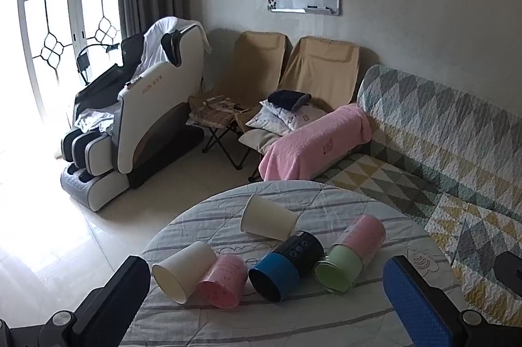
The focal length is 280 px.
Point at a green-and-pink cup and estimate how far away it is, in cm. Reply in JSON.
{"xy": [349, 258], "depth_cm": 39.0}
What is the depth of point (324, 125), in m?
1.237
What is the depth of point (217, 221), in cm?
54.2
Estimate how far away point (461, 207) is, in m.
1.041
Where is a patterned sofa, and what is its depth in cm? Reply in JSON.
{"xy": [477, 169], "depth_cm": 103.7}
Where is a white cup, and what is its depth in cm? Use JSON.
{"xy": [182, 276], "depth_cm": 36.7}
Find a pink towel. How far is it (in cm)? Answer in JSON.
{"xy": [317, 146], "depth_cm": 115.2}
